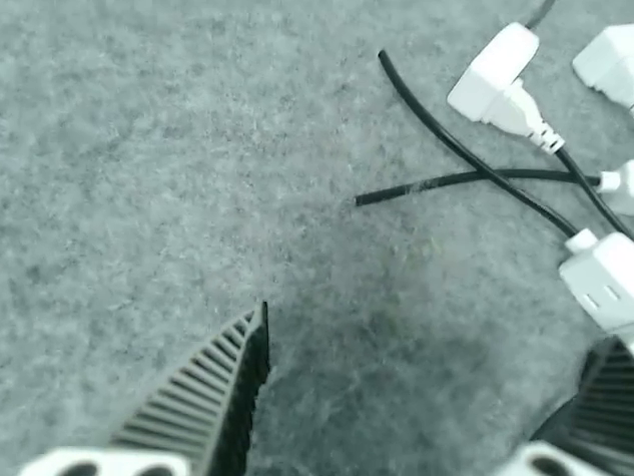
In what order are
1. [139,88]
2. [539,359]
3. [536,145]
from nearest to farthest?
1. [539,359]
2. [139,88]
3. [536,145]

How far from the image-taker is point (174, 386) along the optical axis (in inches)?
3.62

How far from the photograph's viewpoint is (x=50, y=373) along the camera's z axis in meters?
0.146

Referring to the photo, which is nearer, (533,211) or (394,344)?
(394,344)

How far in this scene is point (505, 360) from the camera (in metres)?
0.175

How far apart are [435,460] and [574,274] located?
0.099 metres

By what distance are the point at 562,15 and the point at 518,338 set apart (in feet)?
0.729

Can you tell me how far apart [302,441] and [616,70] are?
0.256 meters

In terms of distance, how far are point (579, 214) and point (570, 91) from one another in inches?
3.29

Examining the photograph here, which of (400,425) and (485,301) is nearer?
(400,425)

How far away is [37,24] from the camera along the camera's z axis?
20.8 centimetres

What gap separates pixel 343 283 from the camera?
0.581 feet

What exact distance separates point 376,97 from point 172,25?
0.105 metres

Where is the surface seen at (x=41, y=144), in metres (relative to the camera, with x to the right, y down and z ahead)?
(-0.110, -0.037, 0.181)

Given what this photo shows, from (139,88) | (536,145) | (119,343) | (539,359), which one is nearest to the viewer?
(119,343)

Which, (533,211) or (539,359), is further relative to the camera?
(533,211)

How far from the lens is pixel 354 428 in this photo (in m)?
0.155

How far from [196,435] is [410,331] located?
0.355 ft

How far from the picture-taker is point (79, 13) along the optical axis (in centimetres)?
21.5

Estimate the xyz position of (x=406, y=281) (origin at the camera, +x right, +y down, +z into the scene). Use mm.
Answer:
(36, 17, 182)

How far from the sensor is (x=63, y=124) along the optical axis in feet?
0.615

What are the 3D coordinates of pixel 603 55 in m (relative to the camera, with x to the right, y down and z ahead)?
(0.161, -0.102, 0.254)

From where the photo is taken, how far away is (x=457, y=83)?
22.9 centimetres
